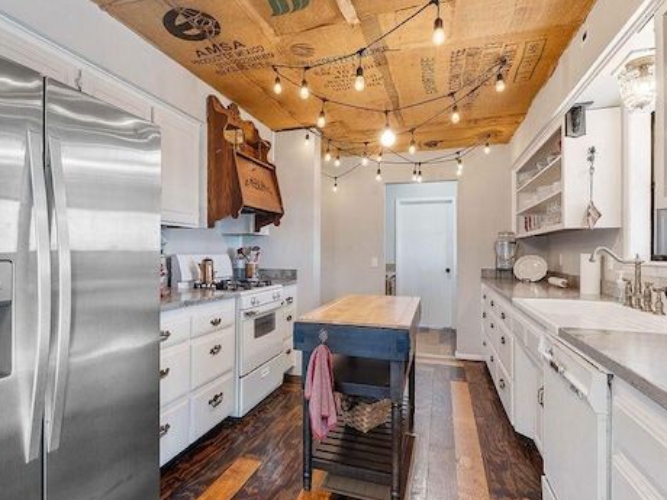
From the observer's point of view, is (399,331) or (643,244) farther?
(643,244)

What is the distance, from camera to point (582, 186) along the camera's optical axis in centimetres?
281

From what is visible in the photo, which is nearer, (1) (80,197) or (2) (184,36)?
(1) (80,197)

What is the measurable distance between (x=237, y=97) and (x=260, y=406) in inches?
101

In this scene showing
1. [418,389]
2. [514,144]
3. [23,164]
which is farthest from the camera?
[514,144]

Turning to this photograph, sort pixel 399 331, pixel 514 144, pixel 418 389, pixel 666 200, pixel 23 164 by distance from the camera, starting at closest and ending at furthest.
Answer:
pixel 23 164 < pixel 666 200 < pixel 399 331 < pixel 418 389 < pixel 514 144

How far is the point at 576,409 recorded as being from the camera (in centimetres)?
147

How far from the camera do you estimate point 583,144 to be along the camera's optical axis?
2.79m

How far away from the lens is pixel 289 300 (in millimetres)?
3753

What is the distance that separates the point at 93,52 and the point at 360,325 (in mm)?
1980

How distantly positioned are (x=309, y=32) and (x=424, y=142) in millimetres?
2597

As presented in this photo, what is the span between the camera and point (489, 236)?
15.5 feet

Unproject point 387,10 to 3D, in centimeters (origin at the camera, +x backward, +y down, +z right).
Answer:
(-219, -126, 28)

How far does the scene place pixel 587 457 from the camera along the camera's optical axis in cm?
136

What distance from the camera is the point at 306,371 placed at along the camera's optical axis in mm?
2016

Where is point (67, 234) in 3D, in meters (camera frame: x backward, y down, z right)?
(-1.24, -0.05, -0.86)

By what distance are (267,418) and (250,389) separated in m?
0.25

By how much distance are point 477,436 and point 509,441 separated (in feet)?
0.62

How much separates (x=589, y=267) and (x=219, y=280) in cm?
282

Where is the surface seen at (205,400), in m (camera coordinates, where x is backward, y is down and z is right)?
(-2.44, 0.94, -0.81)

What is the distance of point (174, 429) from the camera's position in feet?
6.99

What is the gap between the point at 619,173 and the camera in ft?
8.92
